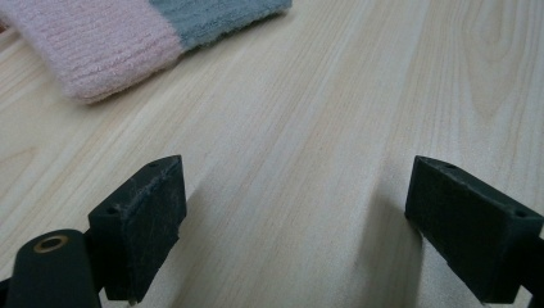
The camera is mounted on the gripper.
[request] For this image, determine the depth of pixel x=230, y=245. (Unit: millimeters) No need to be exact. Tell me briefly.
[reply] Pixel x=230, y=245 sits about 100 millimeters away.
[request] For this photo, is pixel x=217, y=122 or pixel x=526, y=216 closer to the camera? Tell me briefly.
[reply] Should be pixel x=526, y=216.
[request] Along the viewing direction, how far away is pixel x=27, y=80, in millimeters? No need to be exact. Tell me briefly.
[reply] It's 134 millimeters away.
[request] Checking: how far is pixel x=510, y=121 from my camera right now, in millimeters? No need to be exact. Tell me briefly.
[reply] 126 millimeters.
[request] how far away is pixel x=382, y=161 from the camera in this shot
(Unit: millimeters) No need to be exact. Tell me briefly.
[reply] Pixel x=382, y=161 sits about 116 millimeters away.
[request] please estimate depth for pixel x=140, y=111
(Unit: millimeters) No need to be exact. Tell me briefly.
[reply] It's 126 millimeters away.
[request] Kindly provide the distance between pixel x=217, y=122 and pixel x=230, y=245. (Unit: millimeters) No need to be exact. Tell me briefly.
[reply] Approximately 54 millimeters.
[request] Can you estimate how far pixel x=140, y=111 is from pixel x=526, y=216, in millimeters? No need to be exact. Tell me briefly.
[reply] Roughly 137 millimeters.
